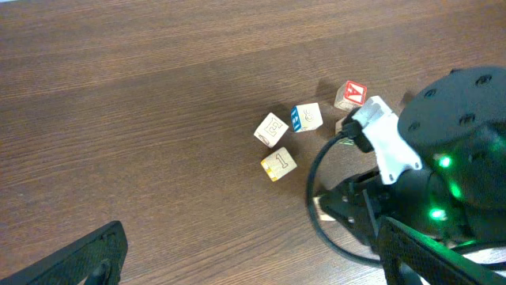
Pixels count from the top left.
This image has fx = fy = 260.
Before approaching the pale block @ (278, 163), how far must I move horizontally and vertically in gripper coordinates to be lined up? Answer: Right: 3.1 cm / down: 8.9 cm
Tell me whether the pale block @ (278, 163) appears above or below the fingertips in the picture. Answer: Above
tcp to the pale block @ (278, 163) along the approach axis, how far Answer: 20.1 cm
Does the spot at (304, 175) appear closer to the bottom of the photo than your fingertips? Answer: No
